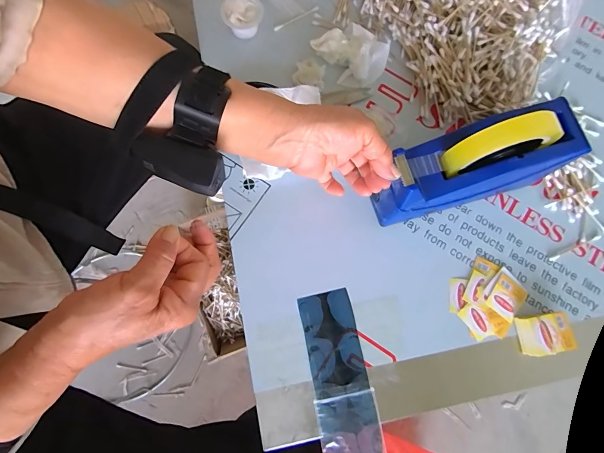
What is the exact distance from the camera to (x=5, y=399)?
18.9cm

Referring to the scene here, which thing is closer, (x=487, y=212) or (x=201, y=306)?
(x=487, y=212)

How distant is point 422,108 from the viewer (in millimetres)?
435

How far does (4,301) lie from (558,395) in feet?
3.515

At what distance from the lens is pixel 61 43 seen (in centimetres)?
22.1

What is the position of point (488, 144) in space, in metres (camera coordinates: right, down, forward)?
(0.172, -0.075, 0.303)

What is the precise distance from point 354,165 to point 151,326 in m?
0.253

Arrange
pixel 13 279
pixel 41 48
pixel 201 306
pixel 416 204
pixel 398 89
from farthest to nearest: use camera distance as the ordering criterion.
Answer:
pixel 201 306, pixel 398 89, pixel 416 204, pixel 13 279, pixel 41 48

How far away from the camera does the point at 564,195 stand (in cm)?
41.2

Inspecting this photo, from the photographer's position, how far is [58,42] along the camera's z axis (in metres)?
0.220

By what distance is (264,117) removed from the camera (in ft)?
0.880

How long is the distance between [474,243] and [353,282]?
0.158m

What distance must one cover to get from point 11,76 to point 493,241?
0.485 m

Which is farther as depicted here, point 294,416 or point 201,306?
point 201,306

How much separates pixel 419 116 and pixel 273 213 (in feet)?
0.766

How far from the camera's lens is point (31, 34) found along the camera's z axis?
215mm

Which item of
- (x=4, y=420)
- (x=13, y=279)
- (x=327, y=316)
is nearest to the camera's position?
(x=4, y=420)

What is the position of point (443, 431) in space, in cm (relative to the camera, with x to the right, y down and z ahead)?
(33.6, 48.7, 77.8)

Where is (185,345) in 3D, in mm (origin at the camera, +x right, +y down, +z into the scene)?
(-282, 287, 793)

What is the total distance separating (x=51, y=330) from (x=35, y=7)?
8.14 inches

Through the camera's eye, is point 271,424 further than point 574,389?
No

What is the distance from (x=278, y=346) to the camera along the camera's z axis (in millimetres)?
368

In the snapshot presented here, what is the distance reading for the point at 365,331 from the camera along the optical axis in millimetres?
374
